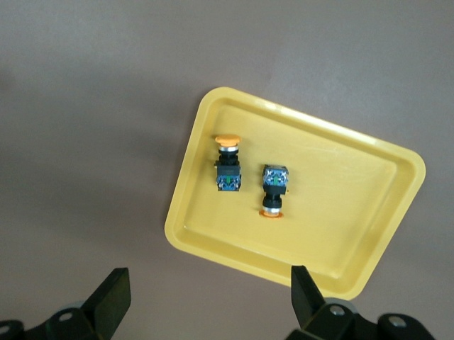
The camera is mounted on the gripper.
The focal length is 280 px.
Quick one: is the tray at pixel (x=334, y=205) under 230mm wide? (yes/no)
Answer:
No.
